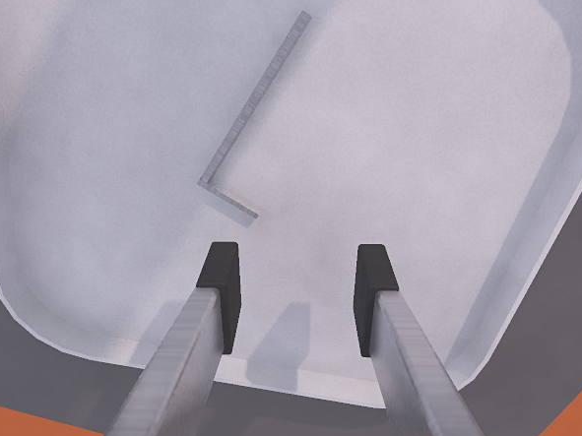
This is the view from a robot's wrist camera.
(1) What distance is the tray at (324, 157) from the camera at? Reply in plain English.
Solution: Around 146 millimetres.
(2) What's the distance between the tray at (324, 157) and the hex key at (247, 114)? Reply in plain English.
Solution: approx 29 millimetres
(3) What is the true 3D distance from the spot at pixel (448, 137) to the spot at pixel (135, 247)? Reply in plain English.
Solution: roughly 118 millimetres
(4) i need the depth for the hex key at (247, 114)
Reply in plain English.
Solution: Roughly 137 millimetres from the viewpoint.
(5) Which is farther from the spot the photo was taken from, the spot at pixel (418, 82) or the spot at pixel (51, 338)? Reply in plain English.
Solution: The spot at pixel (51, 338) lies farther out.
